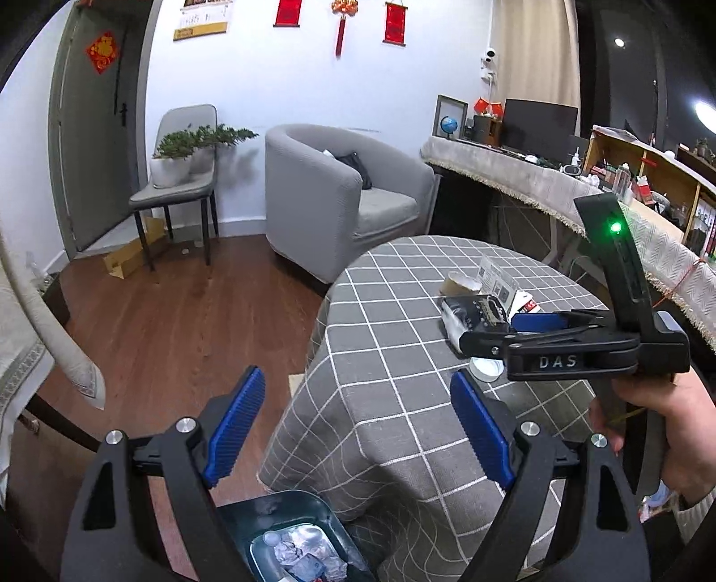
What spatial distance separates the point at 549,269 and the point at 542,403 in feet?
1.13

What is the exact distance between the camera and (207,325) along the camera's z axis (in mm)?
925

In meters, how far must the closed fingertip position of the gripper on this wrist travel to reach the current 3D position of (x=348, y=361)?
0.08

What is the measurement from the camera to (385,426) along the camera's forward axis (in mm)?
167

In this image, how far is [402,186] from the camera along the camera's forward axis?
4.233 ft

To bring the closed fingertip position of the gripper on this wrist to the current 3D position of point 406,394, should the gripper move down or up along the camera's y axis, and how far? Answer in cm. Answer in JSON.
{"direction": "down", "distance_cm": 3.7}

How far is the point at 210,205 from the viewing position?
4.460 feet

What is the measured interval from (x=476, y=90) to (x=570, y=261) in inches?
52.02

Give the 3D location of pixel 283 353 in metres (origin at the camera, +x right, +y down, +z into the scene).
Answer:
(-0.240, 0.190, 0.874)

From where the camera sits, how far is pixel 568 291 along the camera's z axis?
36.5cm

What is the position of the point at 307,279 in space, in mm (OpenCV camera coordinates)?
(-220, -79, 1243)

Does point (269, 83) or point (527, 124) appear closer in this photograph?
point (269, 83)

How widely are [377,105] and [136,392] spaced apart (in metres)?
1.79

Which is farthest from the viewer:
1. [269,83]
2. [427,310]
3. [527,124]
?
[527,124]

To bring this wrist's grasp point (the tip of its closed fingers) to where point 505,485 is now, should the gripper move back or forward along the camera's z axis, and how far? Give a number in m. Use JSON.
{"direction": "back", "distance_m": 0.075}

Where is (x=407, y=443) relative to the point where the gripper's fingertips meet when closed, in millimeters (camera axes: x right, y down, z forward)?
(34, 60, 27)

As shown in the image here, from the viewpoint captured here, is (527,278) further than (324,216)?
No

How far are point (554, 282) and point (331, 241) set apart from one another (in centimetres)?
72.8

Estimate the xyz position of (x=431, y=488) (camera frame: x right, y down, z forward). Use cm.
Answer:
(4.5, 11.5, 13.1)

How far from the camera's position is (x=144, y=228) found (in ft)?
4.38

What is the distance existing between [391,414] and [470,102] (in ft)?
6.66

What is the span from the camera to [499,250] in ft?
1.48

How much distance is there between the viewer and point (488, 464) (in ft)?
0.23

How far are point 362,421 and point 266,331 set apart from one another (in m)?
0.84

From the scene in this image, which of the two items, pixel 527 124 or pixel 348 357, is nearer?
pixel 348 357

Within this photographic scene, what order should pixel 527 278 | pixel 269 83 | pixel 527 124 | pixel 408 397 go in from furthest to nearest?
pixel 527 124, pixel 269 83, pixel 527 278, pixel 408 397

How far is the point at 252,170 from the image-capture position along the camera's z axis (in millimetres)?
1375
